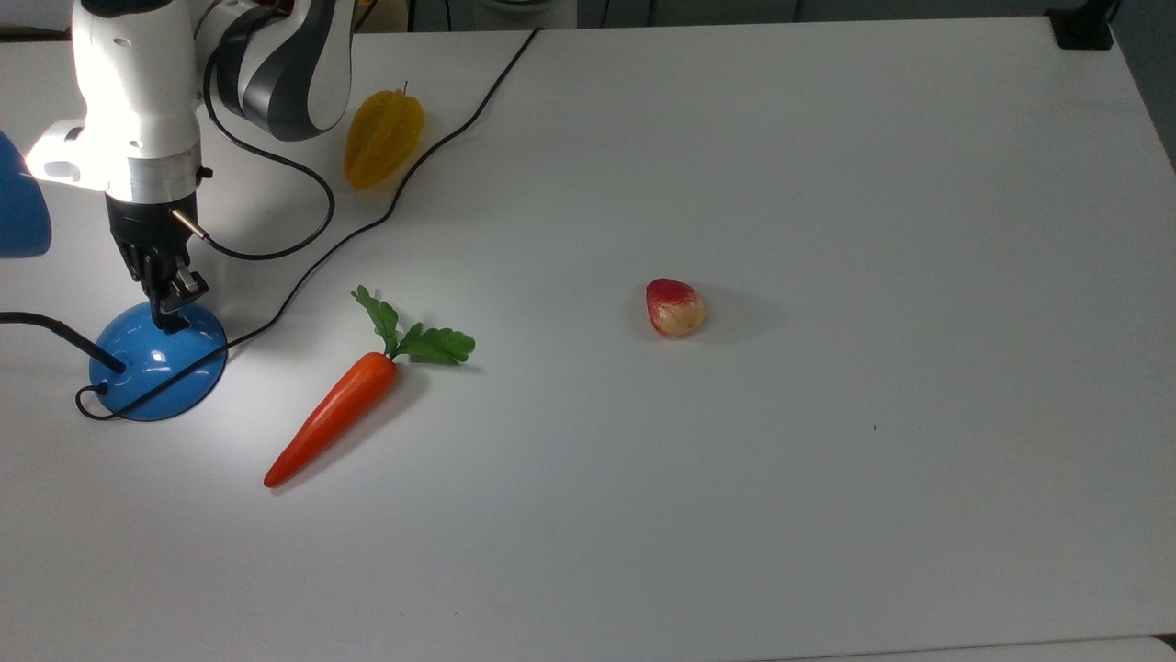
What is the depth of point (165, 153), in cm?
68.1
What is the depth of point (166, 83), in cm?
64.1
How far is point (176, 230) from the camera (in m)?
0.747
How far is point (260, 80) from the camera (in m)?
0.681
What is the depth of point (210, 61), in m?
0.687
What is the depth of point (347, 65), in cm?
72.5
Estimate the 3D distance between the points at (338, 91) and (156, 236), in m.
0.212
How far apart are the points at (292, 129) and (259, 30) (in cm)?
8.2
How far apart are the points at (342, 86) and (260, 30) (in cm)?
7.7
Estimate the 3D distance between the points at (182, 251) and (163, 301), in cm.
7.2
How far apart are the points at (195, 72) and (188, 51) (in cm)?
2.3
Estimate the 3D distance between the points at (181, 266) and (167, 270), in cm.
1.3
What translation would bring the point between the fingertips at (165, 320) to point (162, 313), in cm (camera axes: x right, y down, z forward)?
0.6, -0.7, -2.0
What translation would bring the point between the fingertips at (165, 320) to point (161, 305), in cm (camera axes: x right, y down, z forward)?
1.0, -1.5, -2.8
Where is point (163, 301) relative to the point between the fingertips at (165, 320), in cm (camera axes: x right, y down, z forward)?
2.4, -1.8, -4.9
